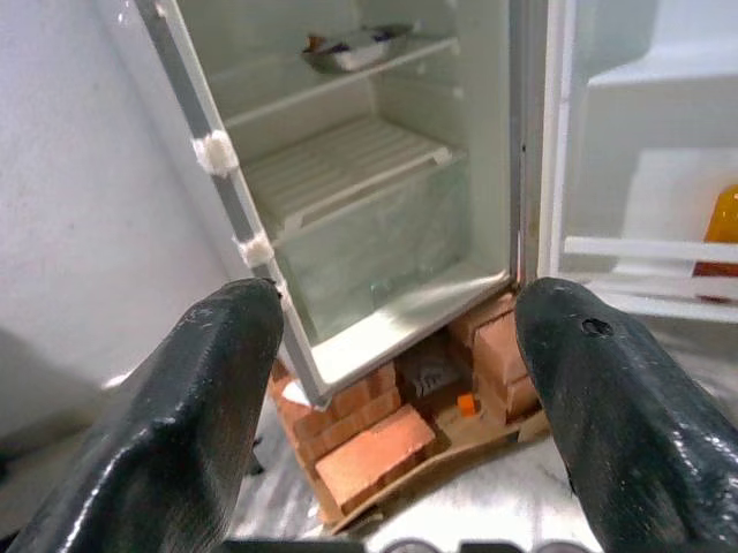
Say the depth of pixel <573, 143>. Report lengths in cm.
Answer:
Approximately 59.9 cm.
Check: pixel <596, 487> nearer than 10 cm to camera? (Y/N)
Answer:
Y.
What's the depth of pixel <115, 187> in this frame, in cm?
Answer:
Approximately 89.6 cm.
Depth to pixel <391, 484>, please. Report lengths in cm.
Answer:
Approximately 81.4 cm.
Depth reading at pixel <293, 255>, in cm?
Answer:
Approximately 70.9 cm.
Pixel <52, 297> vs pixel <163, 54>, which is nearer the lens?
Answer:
Pixel <163, 54>.
